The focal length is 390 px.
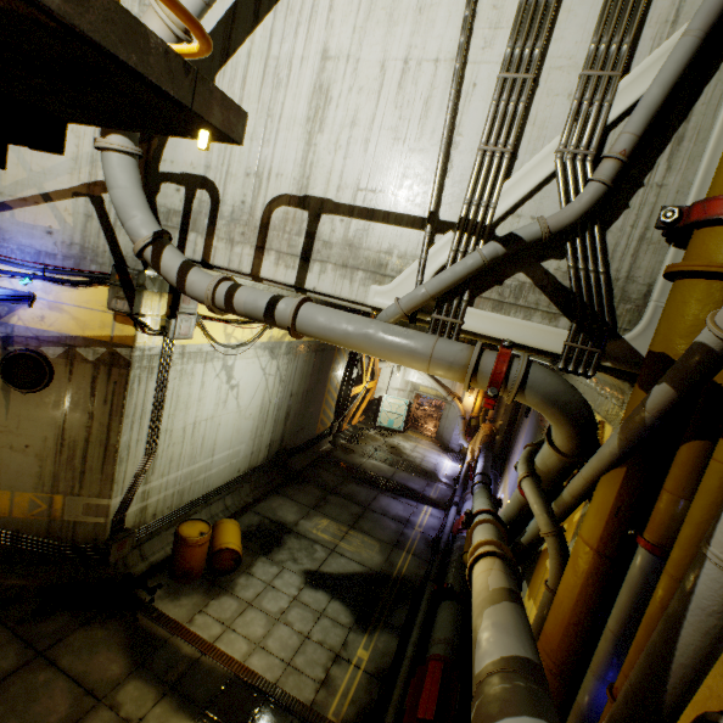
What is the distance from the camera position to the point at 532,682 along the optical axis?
7.74ft

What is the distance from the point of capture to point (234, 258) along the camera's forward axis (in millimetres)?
6488

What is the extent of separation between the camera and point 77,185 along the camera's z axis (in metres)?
6.79

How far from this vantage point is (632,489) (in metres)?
3.98

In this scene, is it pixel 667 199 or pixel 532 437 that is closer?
pixel 667 199

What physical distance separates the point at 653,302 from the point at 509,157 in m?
2.40

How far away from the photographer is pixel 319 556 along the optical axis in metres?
11.0

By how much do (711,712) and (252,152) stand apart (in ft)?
24.9

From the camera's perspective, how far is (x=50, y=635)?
7091 mm

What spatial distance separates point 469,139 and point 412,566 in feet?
36.5

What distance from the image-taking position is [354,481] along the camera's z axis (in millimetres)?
16058

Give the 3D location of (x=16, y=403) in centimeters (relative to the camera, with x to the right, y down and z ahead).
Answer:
(-649, 79, 727)

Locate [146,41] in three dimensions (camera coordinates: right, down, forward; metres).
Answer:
(-1.11, -1.66, 2.03)

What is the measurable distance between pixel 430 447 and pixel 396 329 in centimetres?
1857

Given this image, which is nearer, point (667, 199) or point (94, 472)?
point (667, 199)

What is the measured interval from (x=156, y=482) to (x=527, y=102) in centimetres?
1012

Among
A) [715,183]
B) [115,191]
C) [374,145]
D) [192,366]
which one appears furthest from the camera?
[192,366]

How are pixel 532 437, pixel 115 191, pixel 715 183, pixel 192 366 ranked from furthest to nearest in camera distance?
pixel 532 437 > pixel 192 366 > pixel 115 191 > pixel 715 183

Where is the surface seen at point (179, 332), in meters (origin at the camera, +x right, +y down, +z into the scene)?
(-3.86, -0.60, 8.25)

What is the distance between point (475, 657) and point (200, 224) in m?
6.93

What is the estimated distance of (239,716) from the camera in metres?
6.57

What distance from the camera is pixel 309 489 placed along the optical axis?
571 inches

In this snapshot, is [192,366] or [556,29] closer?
[556,29]
